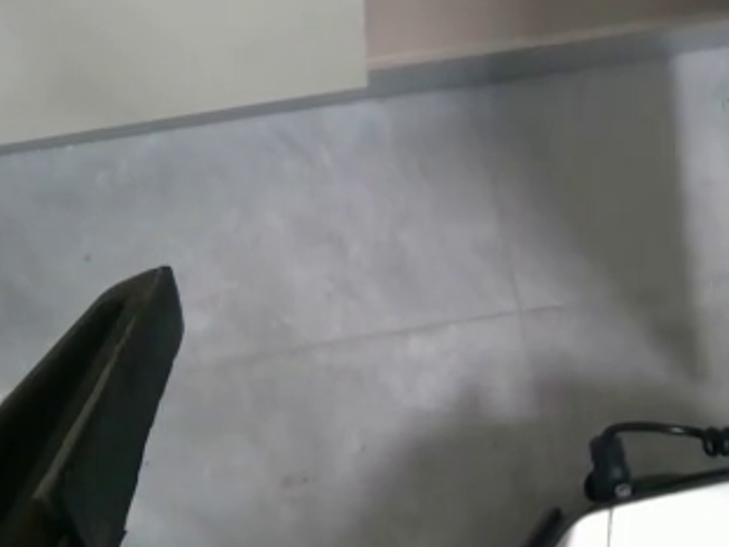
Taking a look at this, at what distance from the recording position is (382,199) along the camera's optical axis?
33.28 inches

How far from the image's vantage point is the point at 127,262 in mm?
824

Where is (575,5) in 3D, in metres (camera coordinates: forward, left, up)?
(0.750, -0.207, 0.261)

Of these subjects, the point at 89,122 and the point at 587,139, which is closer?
the point at 89,122

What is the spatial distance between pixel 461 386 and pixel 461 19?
1.187ft

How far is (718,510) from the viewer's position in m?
0.501

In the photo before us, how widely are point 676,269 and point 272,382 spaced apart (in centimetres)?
44.9

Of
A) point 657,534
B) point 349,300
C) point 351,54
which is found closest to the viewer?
point 657,534

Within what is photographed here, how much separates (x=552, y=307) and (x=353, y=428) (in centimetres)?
24.5

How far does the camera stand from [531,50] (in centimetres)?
75.4

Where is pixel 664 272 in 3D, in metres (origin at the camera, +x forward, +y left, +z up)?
(0.805, -0.324, 0.001)

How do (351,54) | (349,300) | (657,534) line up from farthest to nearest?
(349,300), (351,54), (657,534)

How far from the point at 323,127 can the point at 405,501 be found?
1.380ft

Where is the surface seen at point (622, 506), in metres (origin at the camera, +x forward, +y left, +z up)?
(0.507, -0.179, -0.162)

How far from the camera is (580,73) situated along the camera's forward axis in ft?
2.903

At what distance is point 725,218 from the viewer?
0.823 meters

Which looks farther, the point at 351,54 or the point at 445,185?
the point at 445,185

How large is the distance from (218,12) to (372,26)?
0.560 feet

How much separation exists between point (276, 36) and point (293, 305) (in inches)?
10.99

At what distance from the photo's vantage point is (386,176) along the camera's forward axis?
85.4 centimetres

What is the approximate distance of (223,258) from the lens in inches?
32.74

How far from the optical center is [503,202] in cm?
83.8
